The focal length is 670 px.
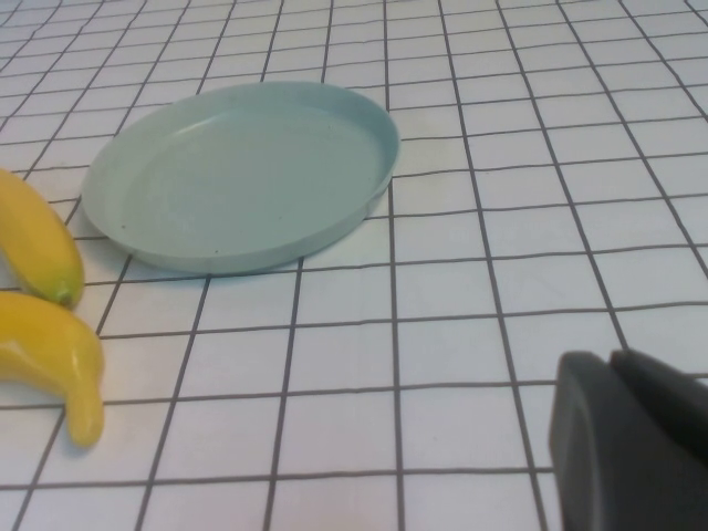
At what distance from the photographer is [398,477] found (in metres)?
0.245

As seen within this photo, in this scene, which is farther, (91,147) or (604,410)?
(91,147)

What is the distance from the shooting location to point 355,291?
0.319 metres

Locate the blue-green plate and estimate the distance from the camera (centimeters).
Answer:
[238,170], 40.2 centimeters

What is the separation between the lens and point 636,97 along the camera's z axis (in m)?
0.416

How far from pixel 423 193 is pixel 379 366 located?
12.4 centimetres

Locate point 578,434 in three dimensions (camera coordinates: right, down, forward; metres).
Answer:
(0.035, 0.024, 0.105)

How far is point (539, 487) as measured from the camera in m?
0.235

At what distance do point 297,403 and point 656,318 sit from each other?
0.510 feet

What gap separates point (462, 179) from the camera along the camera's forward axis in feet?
1.227

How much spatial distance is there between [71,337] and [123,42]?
0.384m

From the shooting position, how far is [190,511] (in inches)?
9.64

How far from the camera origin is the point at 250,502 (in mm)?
244

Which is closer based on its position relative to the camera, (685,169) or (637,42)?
(685,169)

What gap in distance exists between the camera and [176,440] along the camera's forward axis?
0.269 metres

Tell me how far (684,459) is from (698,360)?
0.694ft

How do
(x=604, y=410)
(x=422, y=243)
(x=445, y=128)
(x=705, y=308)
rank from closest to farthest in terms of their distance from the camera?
(x=604, y=410) → (x=705, y=308) → (x=422, y=243) → (x=445, y=128)

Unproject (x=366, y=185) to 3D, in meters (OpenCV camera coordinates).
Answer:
(0.008, -0.053, 0.373)
